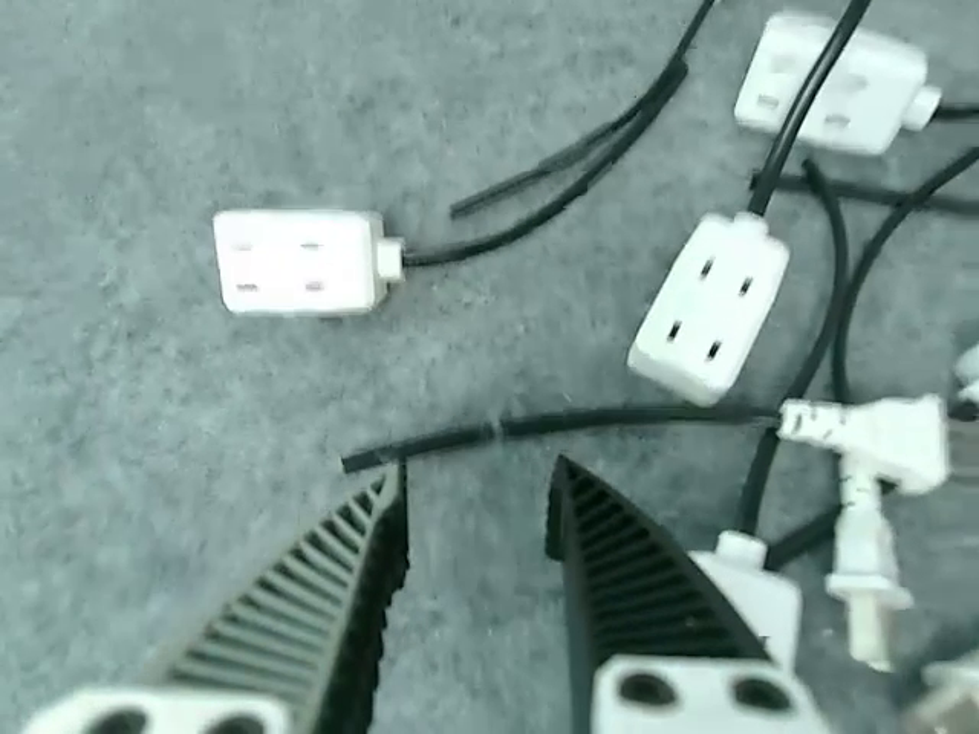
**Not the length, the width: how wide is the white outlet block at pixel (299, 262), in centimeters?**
Approximately 3.2 cm

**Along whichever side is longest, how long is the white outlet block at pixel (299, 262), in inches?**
Approximately 2.2 in

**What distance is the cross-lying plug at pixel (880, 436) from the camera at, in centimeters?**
Approximately 17.9 cm

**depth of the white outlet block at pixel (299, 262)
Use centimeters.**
Approximately 21.1 cm

